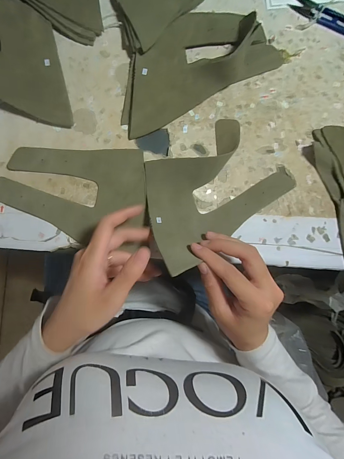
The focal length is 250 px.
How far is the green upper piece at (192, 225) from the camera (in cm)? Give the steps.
Edges: (166, 266), (287, 170)
Actual span ≈ 16.9 cm
Apparent span = √((287 − 166)² + (266 − 170)²) = 154 px
Distance = focal length × actual span ÷ apparent span = 250 × 16.9 ÷ 154 = 27.4 cm
